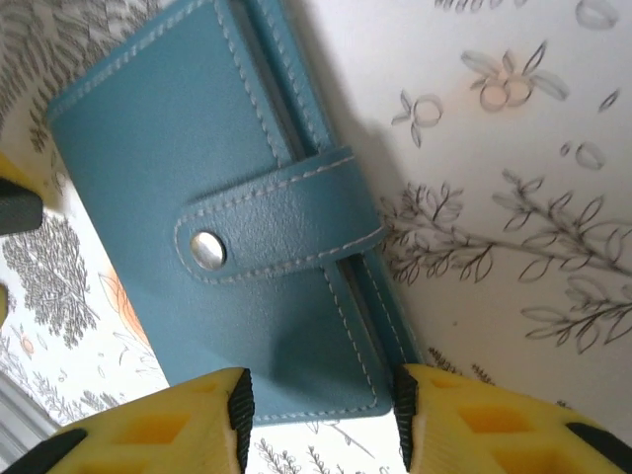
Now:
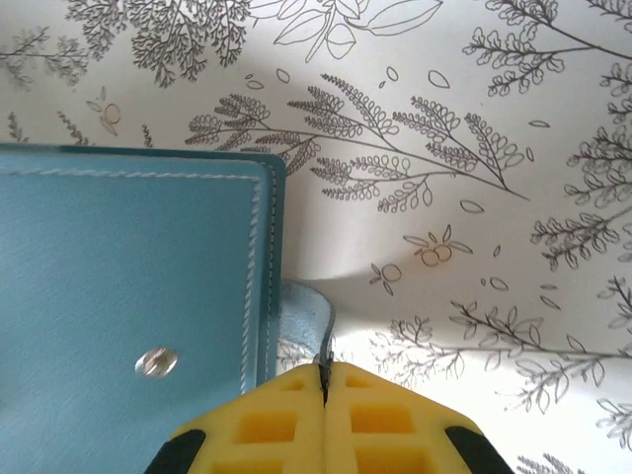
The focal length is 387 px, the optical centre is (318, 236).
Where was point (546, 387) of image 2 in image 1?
[600, 321]
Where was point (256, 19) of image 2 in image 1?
out of view
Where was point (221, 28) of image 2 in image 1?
out of view
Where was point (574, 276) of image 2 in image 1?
out of view
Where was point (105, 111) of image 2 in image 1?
out of view
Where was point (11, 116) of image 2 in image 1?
out of view
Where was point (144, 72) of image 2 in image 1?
out of view
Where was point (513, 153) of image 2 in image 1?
out of view
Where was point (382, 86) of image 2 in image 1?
out of view
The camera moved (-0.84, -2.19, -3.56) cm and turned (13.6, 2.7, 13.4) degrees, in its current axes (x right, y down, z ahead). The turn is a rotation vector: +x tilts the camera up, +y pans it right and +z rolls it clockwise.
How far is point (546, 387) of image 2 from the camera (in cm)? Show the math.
Match in image 1: (600, 321)
Lens distortion: small
With the camera's turn undone = (600, 321) rotated by (-13.6, -2.7, -13.4) degrees = (612, 348)
Parallax in x = 612 - 546 = 66 px
Pixels from centre = 612 - 318 = 294 px
Depth = (focal length * move right - pixels from centre * move ahead) / parallax = (387 * (-0.84) - 294 * (-3.56)) / 66 = (-325.08 - (-1046.64)) / 66 = 721.56 / 66 = 10.9 cm
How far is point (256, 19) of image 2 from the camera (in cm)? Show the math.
Match in image 1: out of view, so can't triangulate
Estimated depth ~ 12.2 cm
